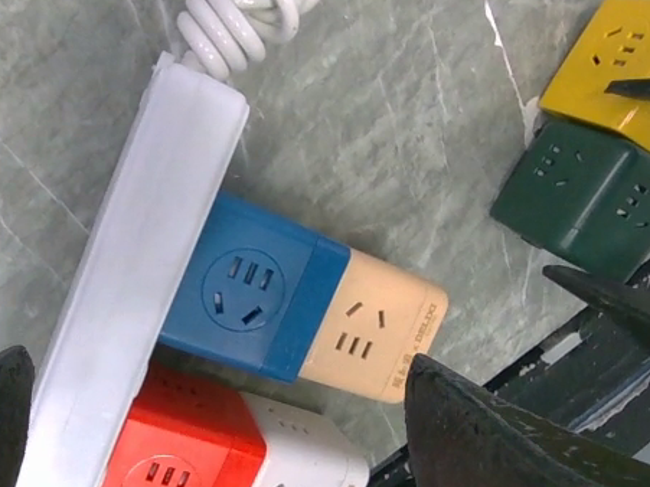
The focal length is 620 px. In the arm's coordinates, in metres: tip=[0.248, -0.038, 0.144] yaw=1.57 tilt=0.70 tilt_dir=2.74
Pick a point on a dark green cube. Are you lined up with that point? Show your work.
Dark green cube: at (591, 199)
Going straight down, the gripper lands at: (171, 301)
Error right in the image: about 0.196 m
Error up in the image: about 0.025 m
Image right, in the arm's axes = (cos(yaw), sin(yaw)) = (cos(1.57), sin(1.57)) = (0.001, 1.000)
Image up, in the arm's axes = (-sin(yaw), cos(yaw)) = (-1.000, 0.001)
Move = error right * image right + error up * image up = 0.196 * (0.001, 1.000) + 0.025 * (-1.000, 0.001) = (-0.025, 0.196) m
Goal = tip + move = (0.248, -0.038) + (-0.025, 0.196) = (0.223, 0.158) m
Length of the move = sqrt((-0.025)^2 + 0.196^2) = 0.198 m
Lined up (within 0.02 m)? 0.198 >= 0.02, so no
